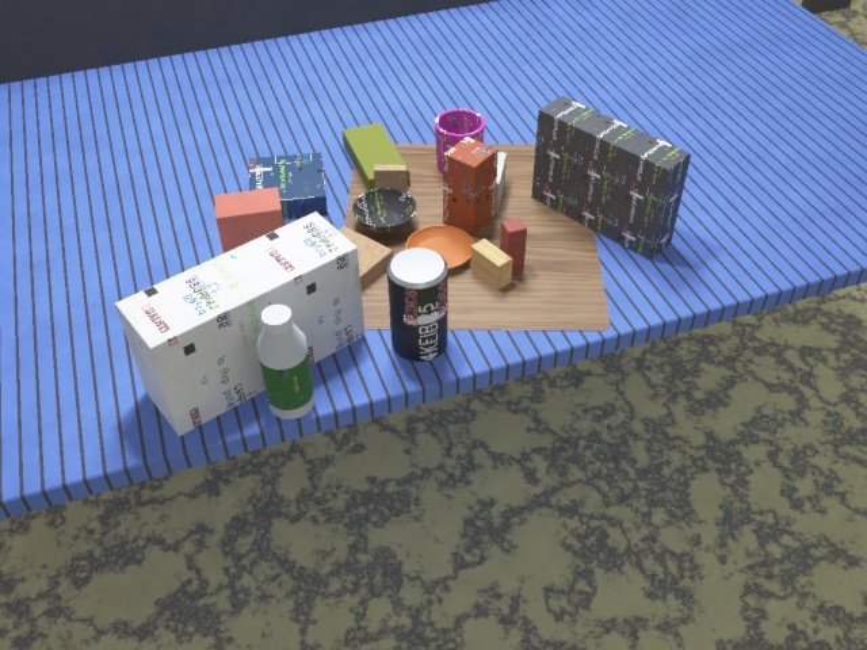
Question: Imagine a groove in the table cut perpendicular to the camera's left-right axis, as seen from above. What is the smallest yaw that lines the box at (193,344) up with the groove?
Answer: Approximately 52°.

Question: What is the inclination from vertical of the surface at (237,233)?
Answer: Approximately 0°.

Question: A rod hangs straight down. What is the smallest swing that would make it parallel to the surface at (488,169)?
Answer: Approximately 0°.

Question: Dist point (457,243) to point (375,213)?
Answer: Approximately 12.5 centimetres.

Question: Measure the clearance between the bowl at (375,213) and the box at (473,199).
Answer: Approximately 3.5 centimetres.

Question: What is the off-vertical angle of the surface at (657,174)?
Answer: Approximately 1°.

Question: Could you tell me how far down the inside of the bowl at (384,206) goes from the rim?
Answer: Approximately 2.3 centimetres.

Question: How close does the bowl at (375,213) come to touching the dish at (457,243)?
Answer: Approximately 1.5 centimetres.

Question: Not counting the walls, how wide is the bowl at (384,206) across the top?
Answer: Approximately 8.1 centimetres.

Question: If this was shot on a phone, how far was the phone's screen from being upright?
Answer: Approximately 44°.

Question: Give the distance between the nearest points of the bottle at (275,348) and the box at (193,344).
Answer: Approximately 0.7 centimetres.

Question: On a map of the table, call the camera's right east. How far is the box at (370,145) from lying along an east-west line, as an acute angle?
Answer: Approximately 70°.

